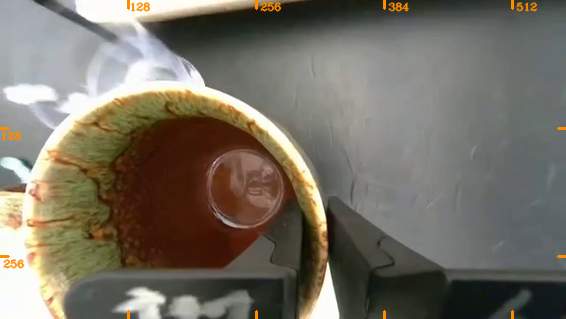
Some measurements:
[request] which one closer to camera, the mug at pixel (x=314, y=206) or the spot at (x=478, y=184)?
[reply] the mug at pixel (x=314, y=206)
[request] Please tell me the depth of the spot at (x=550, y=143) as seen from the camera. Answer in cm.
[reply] 20.1 centimetres
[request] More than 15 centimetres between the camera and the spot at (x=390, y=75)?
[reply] yes
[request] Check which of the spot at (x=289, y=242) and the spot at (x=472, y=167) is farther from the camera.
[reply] the spot at (x=472, y=167)
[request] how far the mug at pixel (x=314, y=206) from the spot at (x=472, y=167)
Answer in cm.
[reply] 17.5 centimetres
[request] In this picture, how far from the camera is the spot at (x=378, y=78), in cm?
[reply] 21.0 centimetres
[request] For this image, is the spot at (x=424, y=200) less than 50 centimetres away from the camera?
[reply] yes
